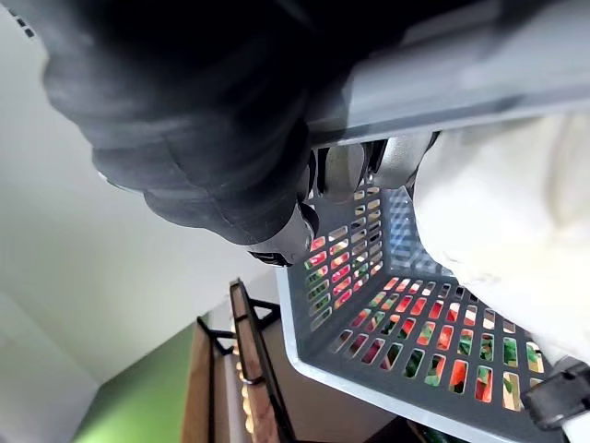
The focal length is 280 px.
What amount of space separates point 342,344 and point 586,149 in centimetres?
26.3

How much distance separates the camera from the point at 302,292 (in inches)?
11.02

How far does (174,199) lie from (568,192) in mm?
107

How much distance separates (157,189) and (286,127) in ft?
0.108

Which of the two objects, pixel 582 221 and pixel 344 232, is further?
pixel 344 232

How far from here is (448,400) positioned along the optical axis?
22.3 cm

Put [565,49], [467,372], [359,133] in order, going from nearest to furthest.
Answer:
[565,49], [359,133], [467,372]

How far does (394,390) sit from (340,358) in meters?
0.057

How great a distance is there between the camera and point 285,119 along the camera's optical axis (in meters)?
0.060

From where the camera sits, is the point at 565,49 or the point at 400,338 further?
the point at 400,338

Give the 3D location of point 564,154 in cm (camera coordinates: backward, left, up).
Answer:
(-7.6, -7.6, 2.1)

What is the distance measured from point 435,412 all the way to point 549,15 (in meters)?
0.261

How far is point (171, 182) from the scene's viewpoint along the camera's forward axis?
0.202 ft

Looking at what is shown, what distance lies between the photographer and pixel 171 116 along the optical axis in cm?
4.8

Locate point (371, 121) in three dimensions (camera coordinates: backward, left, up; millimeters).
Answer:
(-69, -21, 27)

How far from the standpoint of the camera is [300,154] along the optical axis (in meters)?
0.073

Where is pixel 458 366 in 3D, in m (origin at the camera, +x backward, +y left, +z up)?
(-0.243, -0.150, -0.118)

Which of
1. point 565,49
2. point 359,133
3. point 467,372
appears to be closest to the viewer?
point 565,49

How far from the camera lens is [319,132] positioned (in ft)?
0.247

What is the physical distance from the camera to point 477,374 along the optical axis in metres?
0.231

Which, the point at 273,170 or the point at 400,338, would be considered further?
the point at 400,338

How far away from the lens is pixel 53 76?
48 millimetres

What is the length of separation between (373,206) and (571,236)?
269mm
